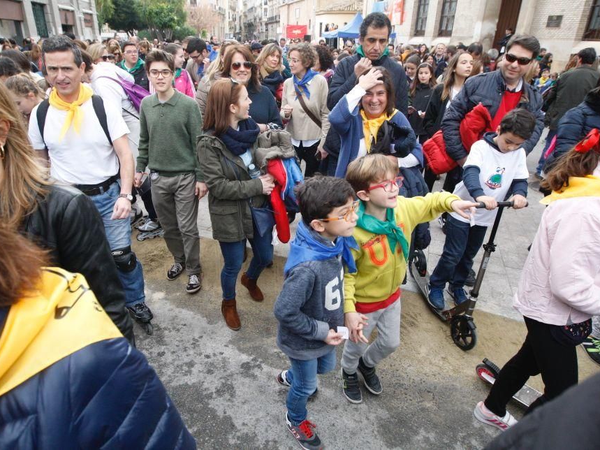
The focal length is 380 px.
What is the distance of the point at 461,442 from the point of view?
2.43 meters

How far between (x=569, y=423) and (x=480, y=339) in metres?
2.95

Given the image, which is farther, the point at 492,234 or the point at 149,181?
the point at 149,181

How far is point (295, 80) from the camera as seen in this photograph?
4794 millimetres

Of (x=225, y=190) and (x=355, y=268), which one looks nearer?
(x=355, y=268)

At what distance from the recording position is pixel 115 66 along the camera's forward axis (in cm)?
437

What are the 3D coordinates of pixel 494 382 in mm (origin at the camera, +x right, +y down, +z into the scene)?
(1253, 1015, 2500)

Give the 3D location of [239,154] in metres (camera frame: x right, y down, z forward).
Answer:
(-0.49, -0.57, 3.05)

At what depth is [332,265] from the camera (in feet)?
6.87

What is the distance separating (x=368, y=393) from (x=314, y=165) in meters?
3.16

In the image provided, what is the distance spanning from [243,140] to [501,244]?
12.2 ft

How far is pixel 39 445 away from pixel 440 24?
2569 centimetres

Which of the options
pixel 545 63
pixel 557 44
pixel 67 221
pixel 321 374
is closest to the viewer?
pixel 67 221

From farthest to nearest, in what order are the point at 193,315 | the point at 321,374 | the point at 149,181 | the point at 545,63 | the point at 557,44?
the point at 557,44
the point at 545,63
the point at 149,181
the point at 193,315
the point at 321,374

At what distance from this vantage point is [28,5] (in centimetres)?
2257

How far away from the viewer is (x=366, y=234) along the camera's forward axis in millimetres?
2325

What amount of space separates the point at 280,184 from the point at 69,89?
67.6 inches

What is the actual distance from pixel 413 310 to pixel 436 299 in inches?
9.6

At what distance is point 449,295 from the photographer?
3934 millimetres

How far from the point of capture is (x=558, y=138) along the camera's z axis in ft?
12.5

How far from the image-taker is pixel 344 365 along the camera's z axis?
8.63 feet

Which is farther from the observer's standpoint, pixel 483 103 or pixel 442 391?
pixel 483 103

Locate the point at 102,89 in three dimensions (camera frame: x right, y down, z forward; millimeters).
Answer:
(-2134, -1458, 4011)
